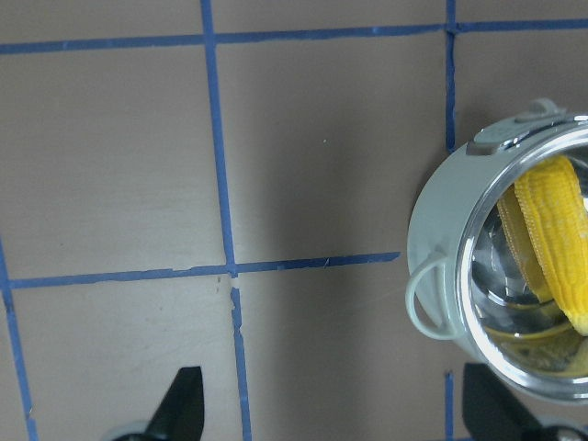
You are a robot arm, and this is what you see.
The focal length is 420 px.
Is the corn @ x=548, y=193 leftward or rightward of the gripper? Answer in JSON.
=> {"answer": "right"}
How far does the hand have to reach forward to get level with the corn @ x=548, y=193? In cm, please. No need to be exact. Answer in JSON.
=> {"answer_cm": 22}
